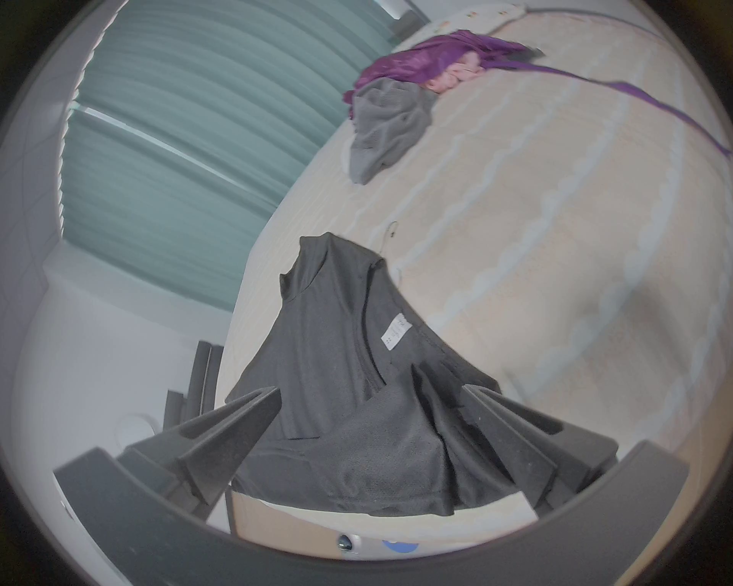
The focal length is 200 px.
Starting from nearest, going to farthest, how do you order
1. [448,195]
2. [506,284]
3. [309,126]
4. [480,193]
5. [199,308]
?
[506,284]
[480,193]
[448,195]
[309,126]
[199,308]

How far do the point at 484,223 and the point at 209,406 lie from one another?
2.451 metres

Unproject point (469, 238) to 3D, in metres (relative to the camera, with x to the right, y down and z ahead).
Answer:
(0.092, -0.048, 0.161)

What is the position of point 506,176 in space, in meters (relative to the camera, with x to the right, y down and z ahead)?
(0.134, -0.111, 0.147)

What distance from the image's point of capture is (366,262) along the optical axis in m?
0.242

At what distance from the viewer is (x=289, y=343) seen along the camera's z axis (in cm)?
32.3

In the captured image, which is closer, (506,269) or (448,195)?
(506,269)

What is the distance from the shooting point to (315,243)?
38.3 cm

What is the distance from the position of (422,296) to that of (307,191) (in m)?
0.710

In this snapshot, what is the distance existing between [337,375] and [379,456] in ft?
0.320

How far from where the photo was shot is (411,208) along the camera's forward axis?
0.744 feet

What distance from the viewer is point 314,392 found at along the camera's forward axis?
23.1 cm

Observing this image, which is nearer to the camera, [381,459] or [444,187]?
[381,459]

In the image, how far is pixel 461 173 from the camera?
0.619 feet

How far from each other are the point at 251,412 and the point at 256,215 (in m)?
1.837

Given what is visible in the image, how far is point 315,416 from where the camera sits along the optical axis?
214mm

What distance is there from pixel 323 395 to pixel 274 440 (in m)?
0.161

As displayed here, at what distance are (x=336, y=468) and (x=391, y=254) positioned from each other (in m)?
0.240

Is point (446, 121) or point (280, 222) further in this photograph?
point (280, 222)

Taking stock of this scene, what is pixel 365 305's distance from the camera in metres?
0.222

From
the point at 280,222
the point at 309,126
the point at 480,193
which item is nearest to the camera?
the point at 480,193

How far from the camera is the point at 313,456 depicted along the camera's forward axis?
189 mm

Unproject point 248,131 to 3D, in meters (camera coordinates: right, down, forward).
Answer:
(-0.813, -1.116, 0.993)
